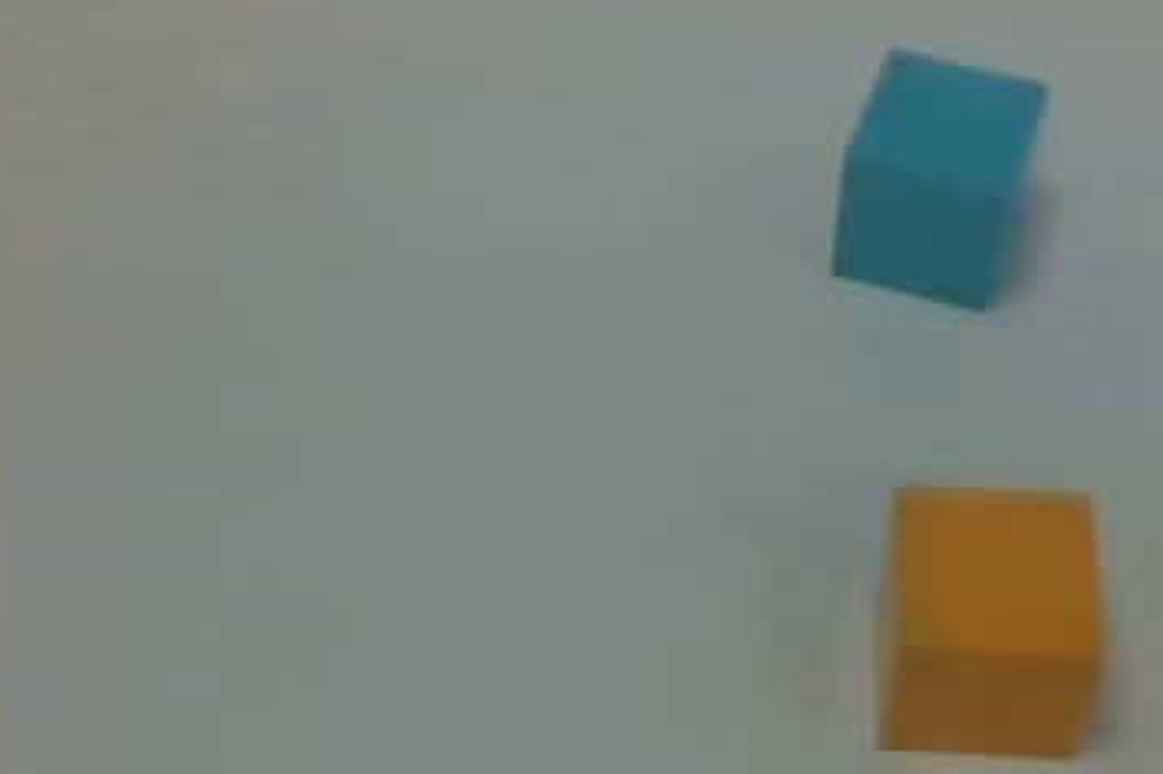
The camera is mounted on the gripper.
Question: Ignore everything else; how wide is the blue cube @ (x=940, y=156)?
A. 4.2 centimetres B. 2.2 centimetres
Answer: A. 4.2 centimetres

